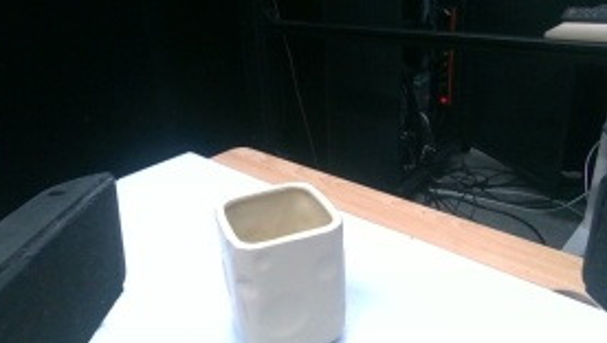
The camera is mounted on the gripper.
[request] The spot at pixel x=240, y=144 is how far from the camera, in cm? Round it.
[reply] About 170 cm from the camera.
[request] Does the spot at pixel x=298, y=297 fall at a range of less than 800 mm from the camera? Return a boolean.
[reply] true
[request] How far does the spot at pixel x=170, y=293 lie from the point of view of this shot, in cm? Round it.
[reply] Its depth is about 44 cm.
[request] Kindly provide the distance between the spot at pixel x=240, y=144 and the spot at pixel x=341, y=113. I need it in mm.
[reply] Approximately 374 mm.
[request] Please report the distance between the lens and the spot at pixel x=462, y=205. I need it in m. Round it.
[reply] It's roughly 1.87 m from the lens.
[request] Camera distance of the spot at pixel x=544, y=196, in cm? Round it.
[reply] It's 190 cm away.
